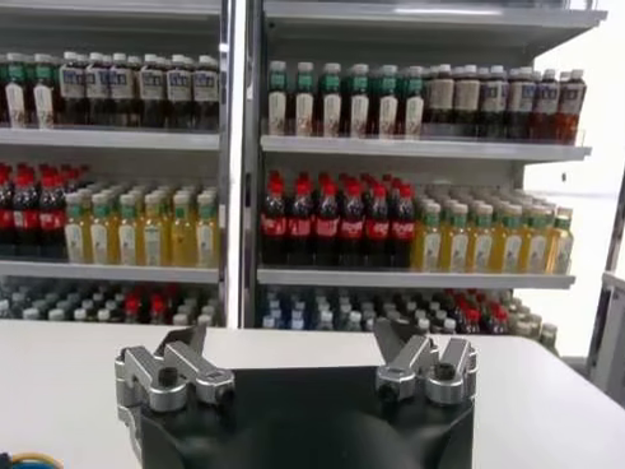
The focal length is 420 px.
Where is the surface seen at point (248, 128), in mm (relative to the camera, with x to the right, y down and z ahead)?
(-156, -257, 1001)

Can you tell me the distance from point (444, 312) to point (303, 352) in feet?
2.735

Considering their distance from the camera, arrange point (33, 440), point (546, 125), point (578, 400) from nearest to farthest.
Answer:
point (33, 440) < point (578, 400) < point (546, 125)

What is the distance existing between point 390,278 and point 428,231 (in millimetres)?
167

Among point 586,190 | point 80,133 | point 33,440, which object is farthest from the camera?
point 586,190

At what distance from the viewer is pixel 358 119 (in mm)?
1136

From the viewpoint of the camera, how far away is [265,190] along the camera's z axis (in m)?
1.144

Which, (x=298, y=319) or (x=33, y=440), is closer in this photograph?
(x=33, y=440)

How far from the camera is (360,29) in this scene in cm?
119.0

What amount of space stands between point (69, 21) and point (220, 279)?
0.862m

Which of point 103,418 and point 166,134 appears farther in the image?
point 166,134

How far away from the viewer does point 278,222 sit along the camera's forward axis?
1.139 m

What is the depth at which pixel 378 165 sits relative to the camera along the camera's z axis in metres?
1.457

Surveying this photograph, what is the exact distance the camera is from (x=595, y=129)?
1.634 meters

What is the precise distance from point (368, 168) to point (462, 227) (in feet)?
1.347

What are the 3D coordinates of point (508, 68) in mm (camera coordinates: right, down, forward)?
(664, -566, 1466)

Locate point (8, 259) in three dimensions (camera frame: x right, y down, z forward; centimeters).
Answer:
(-85.0, 6.9, 109.5)

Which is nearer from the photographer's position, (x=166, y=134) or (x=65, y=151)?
(x=166, y=134)

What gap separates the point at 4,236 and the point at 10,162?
1.361 feet

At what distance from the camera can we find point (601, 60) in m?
1.578

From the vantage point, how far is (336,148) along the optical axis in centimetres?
111.8

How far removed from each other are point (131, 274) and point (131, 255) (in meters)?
0.055

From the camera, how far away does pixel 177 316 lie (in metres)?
1.169
